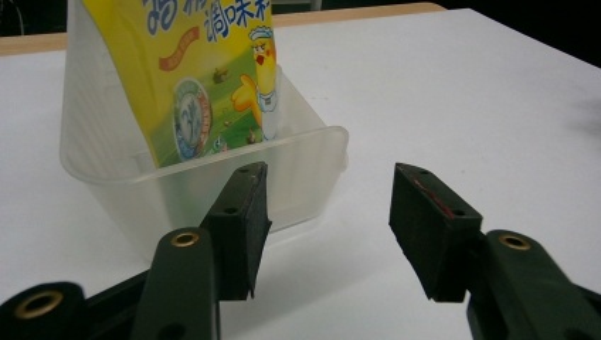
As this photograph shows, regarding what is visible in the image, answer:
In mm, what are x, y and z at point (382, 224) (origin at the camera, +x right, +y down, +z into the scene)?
(60, 40, 229)

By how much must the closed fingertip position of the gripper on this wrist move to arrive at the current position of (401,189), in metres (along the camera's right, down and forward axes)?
(0.022, -0.002, -0.019)

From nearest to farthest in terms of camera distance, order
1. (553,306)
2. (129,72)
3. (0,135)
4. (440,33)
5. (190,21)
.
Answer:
(553,306) → (129,72) → (190,21) → (0,135) → (440,33)

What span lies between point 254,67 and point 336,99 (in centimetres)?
16.0

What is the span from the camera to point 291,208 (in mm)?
197

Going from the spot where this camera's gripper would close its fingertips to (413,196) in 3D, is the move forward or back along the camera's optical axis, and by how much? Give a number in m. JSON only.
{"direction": "back", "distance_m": 0.026}

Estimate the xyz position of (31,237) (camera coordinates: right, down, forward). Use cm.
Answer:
(-17.0, 4.2, 19.3)

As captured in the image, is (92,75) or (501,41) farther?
(501,41)

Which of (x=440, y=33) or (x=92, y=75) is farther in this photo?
(x=440, y=33)

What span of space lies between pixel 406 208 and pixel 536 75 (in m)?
0.479

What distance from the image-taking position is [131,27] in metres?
0.108

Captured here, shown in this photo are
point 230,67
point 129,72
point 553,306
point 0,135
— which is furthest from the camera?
point 0,135

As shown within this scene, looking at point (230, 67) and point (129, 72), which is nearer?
point (129, 72)

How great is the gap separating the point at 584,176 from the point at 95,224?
41.9 cm

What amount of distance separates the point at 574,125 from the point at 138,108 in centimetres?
44.9

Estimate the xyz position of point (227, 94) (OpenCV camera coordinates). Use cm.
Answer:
(-4.3, -4.5, 18.1)

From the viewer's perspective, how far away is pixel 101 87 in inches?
8.40

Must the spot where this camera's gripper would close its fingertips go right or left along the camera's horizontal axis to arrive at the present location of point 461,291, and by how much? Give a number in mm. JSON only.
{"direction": "right", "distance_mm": 31}

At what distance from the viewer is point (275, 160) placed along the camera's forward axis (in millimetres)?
155

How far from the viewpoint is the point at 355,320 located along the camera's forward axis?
7.07 inches

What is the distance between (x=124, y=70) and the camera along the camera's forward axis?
10.6 centimetres

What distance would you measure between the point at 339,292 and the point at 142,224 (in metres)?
0.120

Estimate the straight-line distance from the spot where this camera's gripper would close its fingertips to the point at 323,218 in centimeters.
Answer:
11.7

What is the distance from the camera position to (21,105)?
27.4 cm

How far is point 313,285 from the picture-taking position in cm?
19.2

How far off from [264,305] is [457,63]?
420 millimetres

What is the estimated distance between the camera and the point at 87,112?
17.1cm
